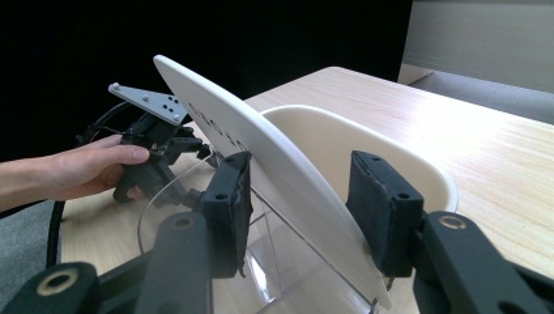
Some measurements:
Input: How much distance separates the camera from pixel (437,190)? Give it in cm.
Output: 14.9
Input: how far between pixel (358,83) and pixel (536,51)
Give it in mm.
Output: 1232
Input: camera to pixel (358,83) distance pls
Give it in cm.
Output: 60.1
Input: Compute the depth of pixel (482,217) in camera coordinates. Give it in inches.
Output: 11.3
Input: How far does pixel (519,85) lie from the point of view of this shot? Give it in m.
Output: 1.366
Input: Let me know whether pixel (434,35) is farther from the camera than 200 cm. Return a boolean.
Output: false
